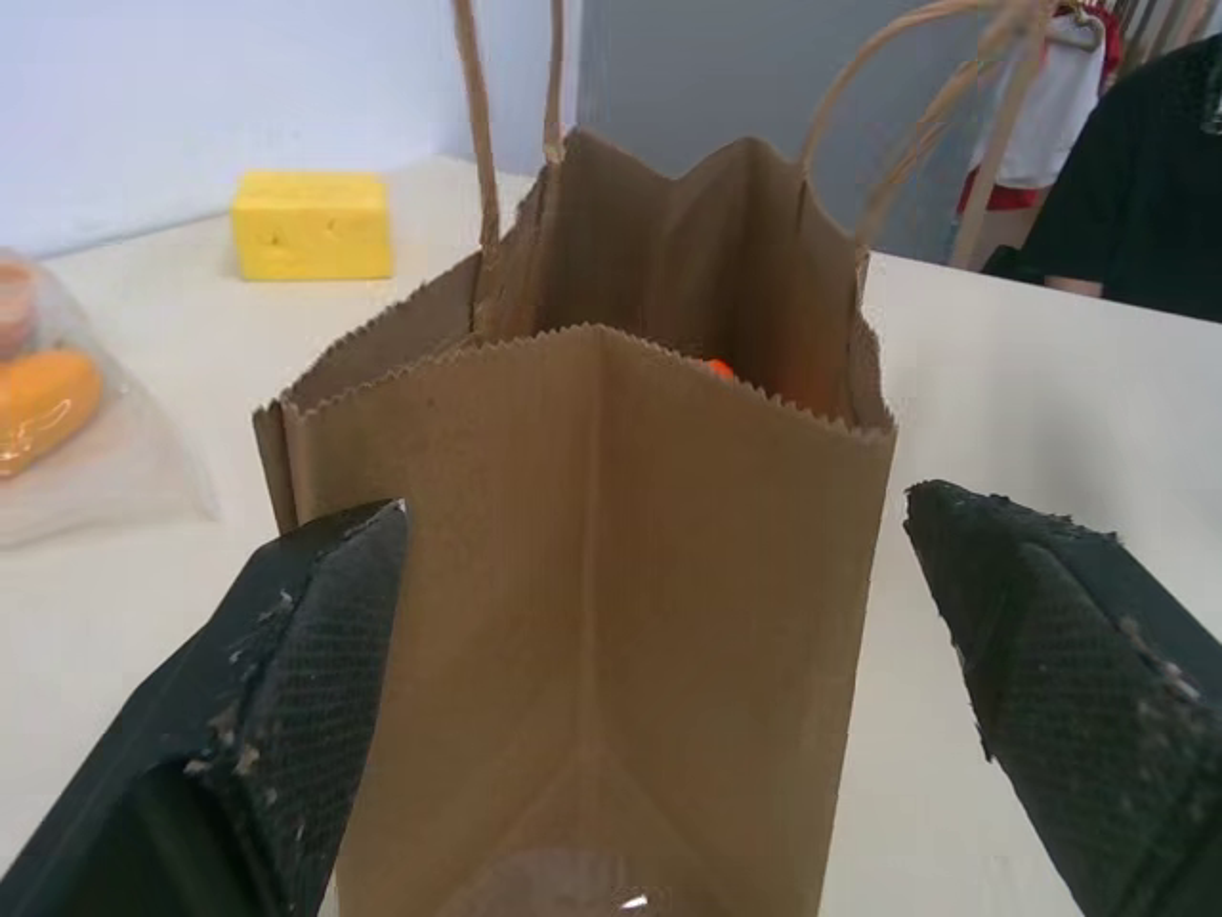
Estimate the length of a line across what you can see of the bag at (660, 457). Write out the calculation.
True span ≈ 8.1 cm
Endpoints: (293, 386), (883, 501)
Apparent span = √((883 - 293)² + (501 - 386)²) = 601 px
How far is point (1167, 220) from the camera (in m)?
0.848
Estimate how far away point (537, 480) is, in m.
0.132
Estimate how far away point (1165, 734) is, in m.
0.058
